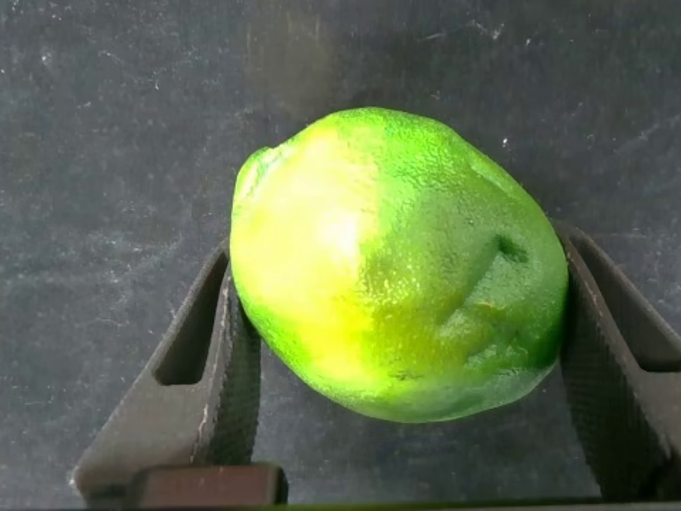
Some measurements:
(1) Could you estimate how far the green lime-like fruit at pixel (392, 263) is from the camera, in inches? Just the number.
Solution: 2.9
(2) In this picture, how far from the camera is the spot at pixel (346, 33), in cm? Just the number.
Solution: 11.2
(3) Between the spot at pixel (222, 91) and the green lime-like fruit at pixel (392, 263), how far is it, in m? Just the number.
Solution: 0.072
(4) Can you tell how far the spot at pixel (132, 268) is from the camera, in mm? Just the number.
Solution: 133
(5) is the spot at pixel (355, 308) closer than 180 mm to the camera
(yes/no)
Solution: yes
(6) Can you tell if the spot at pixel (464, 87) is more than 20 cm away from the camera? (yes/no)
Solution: no
